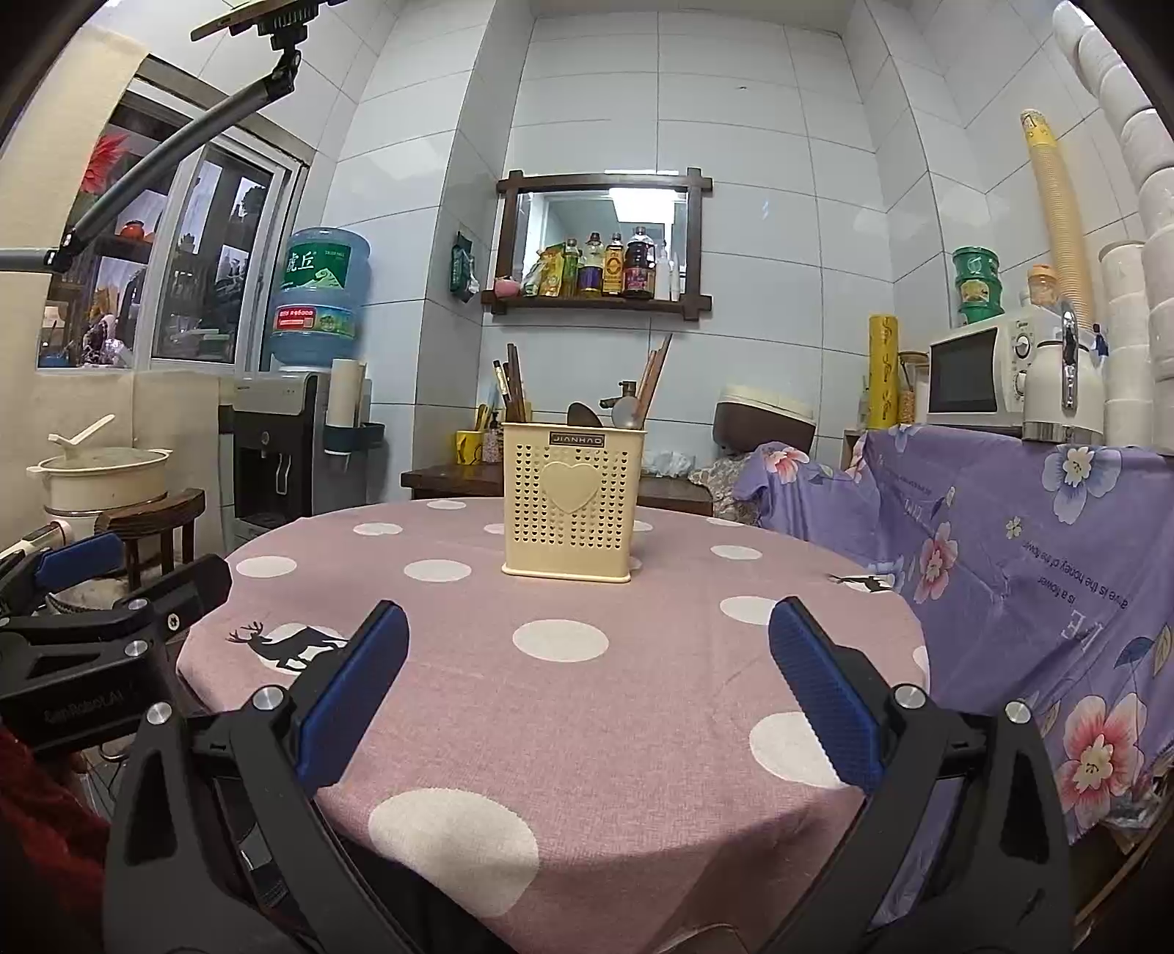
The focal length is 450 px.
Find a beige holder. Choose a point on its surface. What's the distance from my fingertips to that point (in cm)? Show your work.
Where the fingertips would meet: at (592, 598), depth ≈ 12.9 cm
Beige holder: at (572, 481), depth ≈ 44.4 cm
Forward = object depth - fingertip depth = 44.4 - 12.9 = 31.5 cm
Right of the fingertips ≈ -1.7 cm
Down from the fingertips ≈ -2.9 cm
Total distance = sqrt(forward^2 + right^2 + down^2) = sqrt(31.5^2 + (-1.7)^2 + (-2.9)^2) = 31.7 cm
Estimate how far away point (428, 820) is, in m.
0.14
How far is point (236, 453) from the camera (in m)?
0.98
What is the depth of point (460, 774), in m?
0.17
